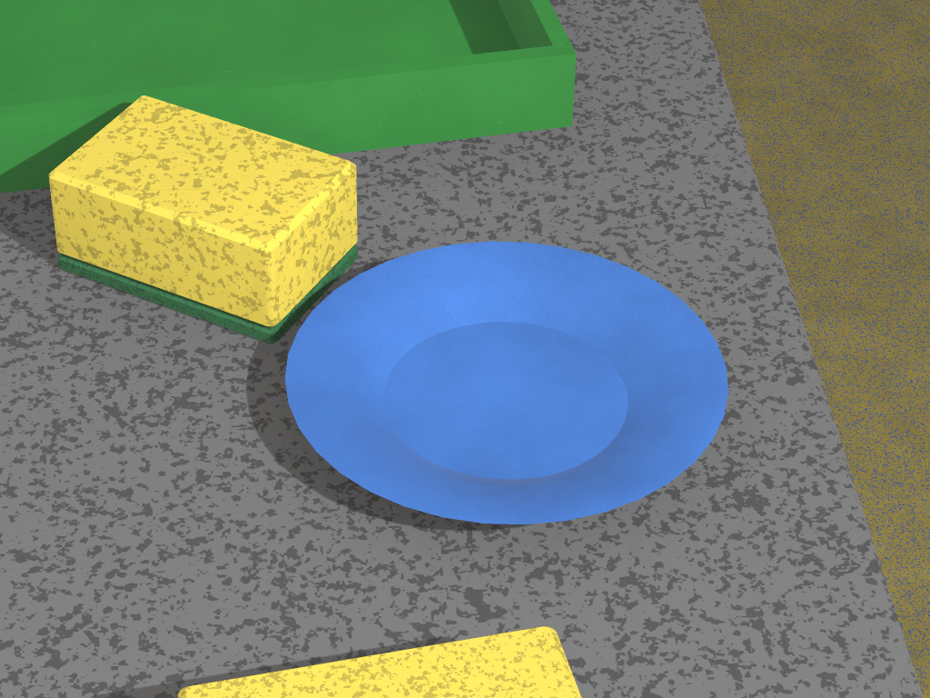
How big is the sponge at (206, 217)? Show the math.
True size ≈ 10.4 cm
Endpoints: (56, 167), (350, 265)
Apparent size = √((350 - 56)² + (265 - 167)²) = 310 px
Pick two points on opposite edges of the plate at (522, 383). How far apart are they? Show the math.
True size ≈ 13.9 cm
Endpoints: (285, 383), (727, 383)
Apparent size = 727 - 285 = 442 px
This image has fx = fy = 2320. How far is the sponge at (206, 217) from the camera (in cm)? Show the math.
Depth = focal length · true size / apparent size = 2320 · 10.4 / 310 = 77.8 cm
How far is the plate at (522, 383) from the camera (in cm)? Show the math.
Depth = focal length · true size / apparent size = 2320 · 13.9 / 442 = 73.0 cm
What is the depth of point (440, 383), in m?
0.746
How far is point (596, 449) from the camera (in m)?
0.722
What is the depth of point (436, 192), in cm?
83.6
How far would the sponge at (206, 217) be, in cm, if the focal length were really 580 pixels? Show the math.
Depth = focal length · true size / apparent size = 580 · 10.4 / 310 = 19.5 cm
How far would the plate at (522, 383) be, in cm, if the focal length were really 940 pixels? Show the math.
Depth = focal length · true size / apparent size = 940 · 13.9 / 442 = 29.6 cm
